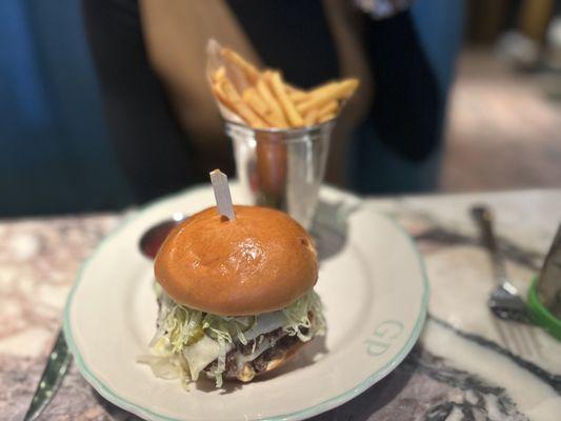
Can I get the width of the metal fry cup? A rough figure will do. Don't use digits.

ten centimetres

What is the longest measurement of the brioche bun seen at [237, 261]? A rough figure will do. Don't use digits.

eleven centimetres

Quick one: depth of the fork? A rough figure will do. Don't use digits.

sixty-two centimetres

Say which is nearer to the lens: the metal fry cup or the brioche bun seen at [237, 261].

the brioche bun

